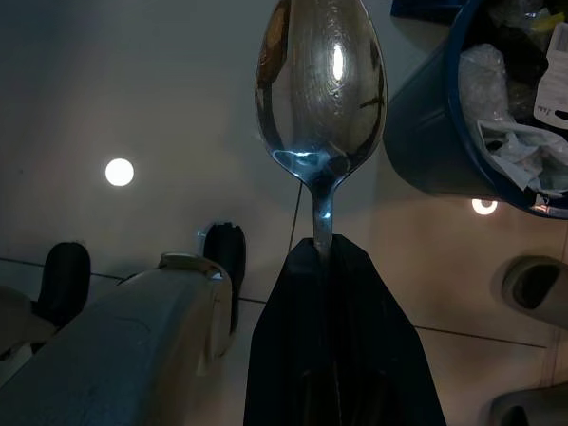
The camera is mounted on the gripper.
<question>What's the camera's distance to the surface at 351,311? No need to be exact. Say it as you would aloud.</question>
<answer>Seventy-four millimetres.</answer>
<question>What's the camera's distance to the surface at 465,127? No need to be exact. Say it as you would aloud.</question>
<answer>Three hundred fifty-nine millimetres.</answer>
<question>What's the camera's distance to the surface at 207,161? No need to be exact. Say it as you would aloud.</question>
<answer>Six hundred seventeen millimetres.</answer>
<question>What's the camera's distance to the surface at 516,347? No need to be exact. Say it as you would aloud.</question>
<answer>Six hundred seventy-nine millimetres.</answer>
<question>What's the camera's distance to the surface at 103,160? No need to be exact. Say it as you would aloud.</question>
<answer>Six hundred five millimetres.</answer>
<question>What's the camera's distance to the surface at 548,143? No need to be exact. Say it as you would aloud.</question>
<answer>Three hundred sixty-seven millimetres.</answer>
